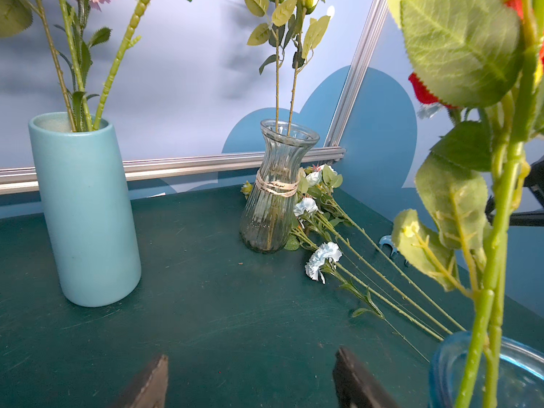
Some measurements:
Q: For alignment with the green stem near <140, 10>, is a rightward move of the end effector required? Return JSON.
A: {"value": false}
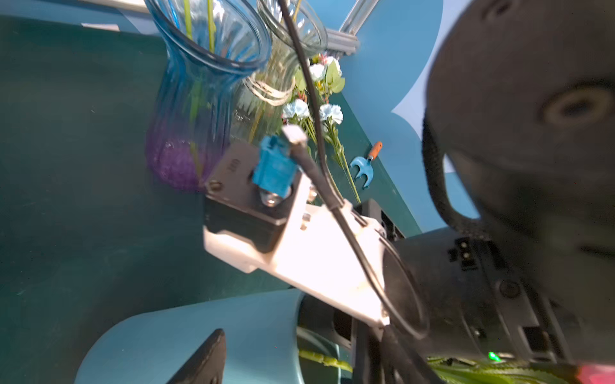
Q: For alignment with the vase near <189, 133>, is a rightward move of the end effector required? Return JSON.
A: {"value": false}
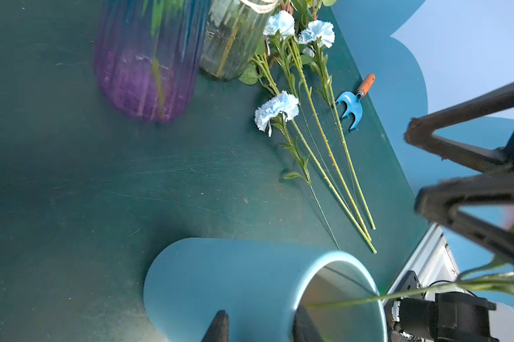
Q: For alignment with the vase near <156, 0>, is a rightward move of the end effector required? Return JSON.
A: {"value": false}
